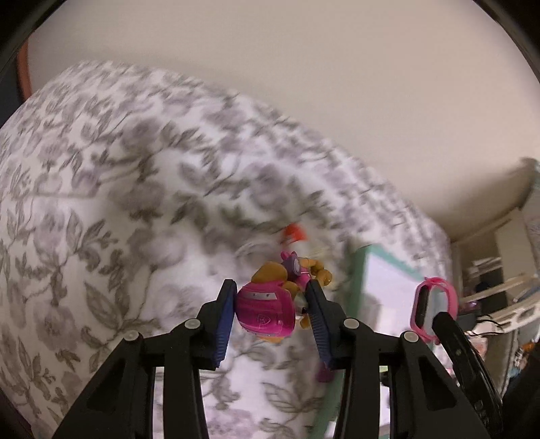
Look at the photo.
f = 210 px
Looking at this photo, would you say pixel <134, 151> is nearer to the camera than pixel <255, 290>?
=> no
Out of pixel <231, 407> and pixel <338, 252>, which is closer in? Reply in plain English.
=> Pixel <231, 407>.
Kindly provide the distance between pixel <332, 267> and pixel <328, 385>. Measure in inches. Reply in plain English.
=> Close to 6.2 inches.
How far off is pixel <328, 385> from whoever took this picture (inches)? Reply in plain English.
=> The camera is 7.7 inches from pixel <328, 385>.
